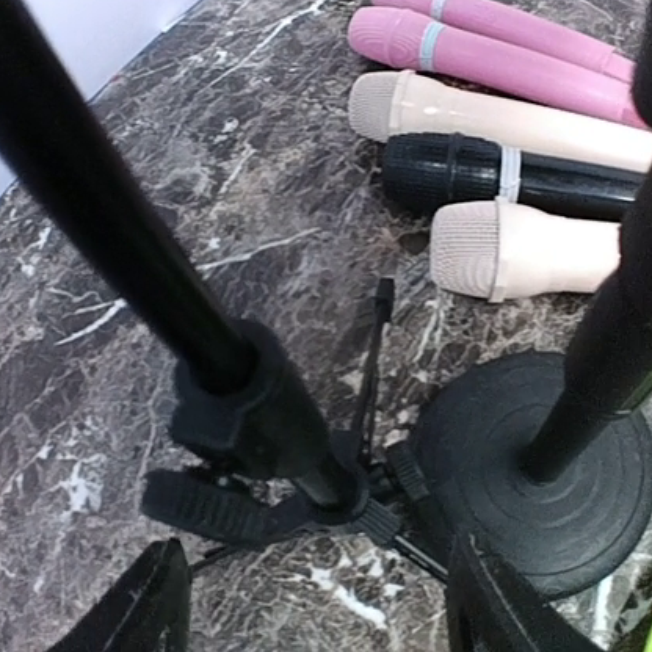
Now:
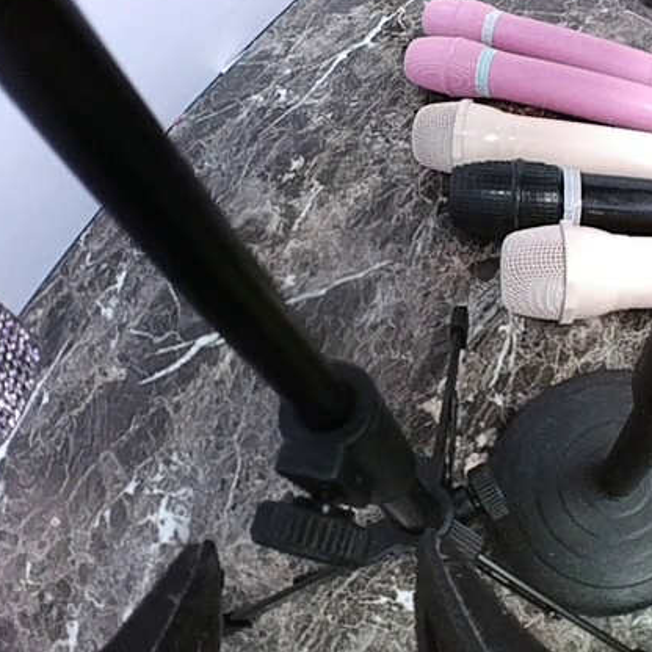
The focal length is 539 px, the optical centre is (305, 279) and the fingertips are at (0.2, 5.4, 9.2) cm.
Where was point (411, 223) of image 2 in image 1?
[342, 191]
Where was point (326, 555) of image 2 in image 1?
[220, 531]
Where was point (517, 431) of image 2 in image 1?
[440, 409]
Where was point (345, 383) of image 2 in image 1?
[247, 342]
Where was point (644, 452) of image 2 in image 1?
[573, 436]
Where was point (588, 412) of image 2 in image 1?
[514, 394]
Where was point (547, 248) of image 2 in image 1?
[481, 223]
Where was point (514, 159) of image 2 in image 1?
[453, 132]
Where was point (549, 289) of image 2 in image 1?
[480, 265]
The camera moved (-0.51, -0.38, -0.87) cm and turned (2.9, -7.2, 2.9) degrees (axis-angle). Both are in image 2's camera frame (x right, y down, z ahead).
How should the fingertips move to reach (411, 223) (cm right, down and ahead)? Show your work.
In image 1: (342, 191)
Lens distortion: small
Without the rotation = (342, 191) rotated by (-2.9, 7.2, -2.9) degrees = (407, 214)
Shift in y = 214 − 223 = -9 px, too small to triangulate
Depth ≈ 32.3 cm
Right of the camera ≈ 6.5 cm
Down from the camera ≈ -3.4 cm
Offset = (right, down, depth) − fingertips = (6.5, -3.4, 32.3) − (0.2, 5.4, 9.2) = (6.3, -8.8, 23.1) cm
If I closed now, would that point be between the fingertips? no
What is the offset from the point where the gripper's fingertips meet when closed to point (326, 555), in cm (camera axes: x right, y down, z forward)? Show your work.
In image 1: (220, 531)
Lens distortion: too large to triangulate
Depth ≈ 9.4 cm
Right of the camera ≈ 0.4 cm
Down from the camera ≈ 5.3 cm
Offset = (right, down, depth) − fingertips = (0.4, 5.3, 9.4) − (0.2, 5.4, 9.2) = (0.2, -0.1, 0.2) cm
If I closed now, would that point be between the fingertips? yes
